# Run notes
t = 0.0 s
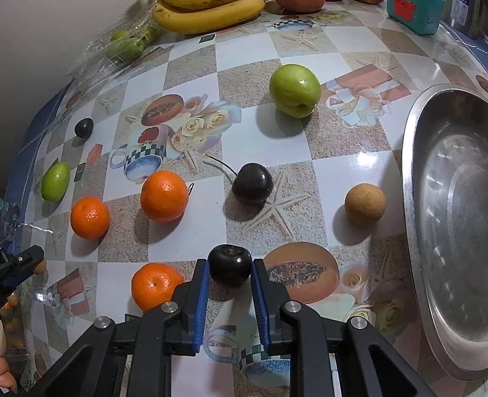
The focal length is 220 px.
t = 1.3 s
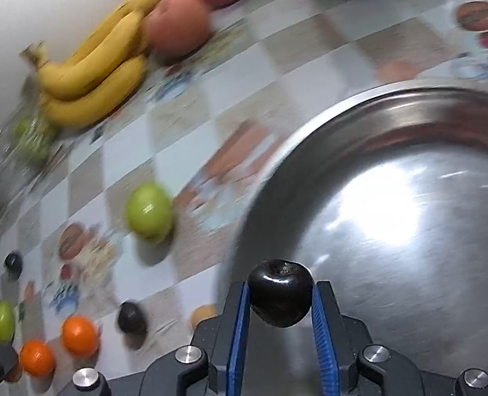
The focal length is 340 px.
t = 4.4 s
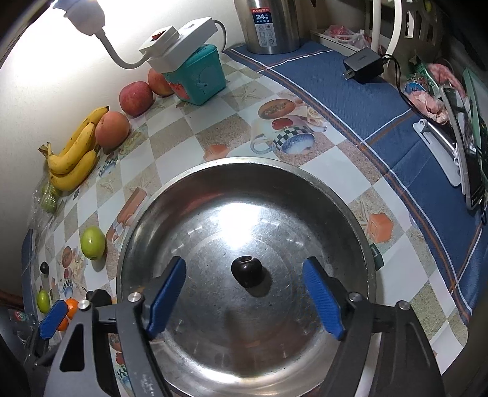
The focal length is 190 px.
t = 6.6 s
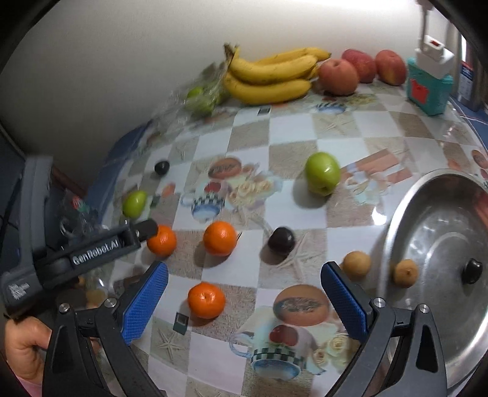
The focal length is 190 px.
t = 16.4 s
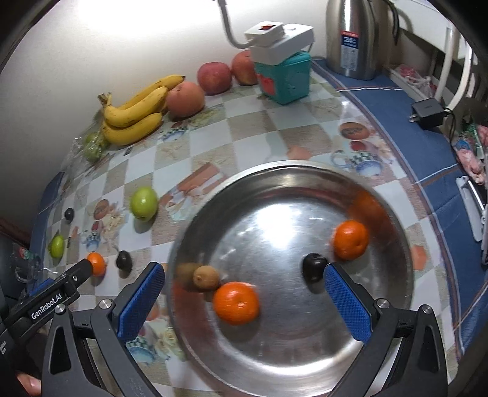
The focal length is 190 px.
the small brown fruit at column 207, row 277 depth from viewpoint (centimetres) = 16.7
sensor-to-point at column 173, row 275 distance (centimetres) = 16.5
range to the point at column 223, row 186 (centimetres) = 19.1
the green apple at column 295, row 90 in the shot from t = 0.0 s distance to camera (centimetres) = 13.7
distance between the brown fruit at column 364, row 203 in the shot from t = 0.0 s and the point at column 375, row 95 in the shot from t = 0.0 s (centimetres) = 11.5
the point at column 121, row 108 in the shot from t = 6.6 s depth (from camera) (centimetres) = 48.9
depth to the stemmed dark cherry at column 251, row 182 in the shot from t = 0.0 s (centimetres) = 13.8
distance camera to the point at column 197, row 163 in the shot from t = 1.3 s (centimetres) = 27.3
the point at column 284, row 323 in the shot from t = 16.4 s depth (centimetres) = 15.2
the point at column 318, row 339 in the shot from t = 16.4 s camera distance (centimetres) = 13.7
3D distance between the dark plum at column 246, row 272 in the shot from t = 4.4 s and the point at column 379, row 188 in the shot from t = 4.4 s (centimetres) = 16.0
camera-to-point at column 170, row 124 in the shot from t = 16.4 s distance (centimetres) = 32.4
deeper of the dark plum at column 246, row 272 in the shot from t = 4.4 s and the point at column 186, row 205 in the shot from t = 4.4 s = point at column 186, row 205 in the shot from t = 4.4 s
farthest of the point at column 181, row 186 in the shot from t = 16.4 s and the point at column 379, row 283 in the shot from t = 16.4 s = point at column 181, row 186 in the shot from t = 16.4 s
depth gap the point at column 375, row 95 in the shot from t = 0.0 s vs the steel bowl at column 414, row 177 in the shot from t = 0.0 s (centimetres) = 5.2
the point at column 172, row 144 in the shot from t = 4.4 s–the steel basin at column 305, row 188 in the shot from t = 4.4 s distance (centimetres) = 19.4
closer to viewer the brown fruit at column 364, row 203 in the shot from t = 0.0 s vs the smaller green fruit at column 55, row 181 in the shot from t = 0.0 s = brown fruit
